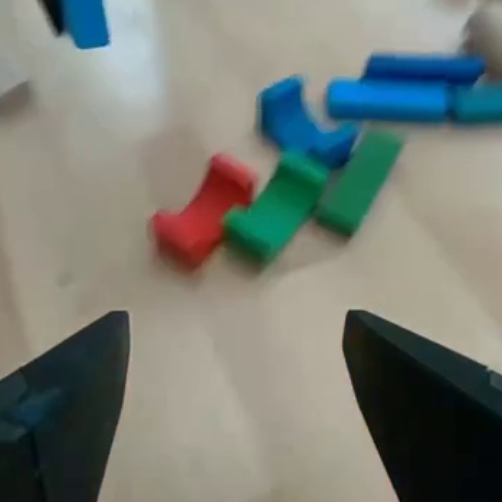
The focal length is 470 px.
> Hey, if the robot just pushed the gripper straight forward, would it end up more than 1 centimetre off from the red block at [187, 230]? Return a boolean.
true
> Toward the red block at [187, 230]: must the green block at [263, 225] shift left or right in the frame?
left
> After the gripper moves 27 centimetres in its pointing direction, are the fingertips short of the point level with the green block at [263, 225]? Return a boolean.
false
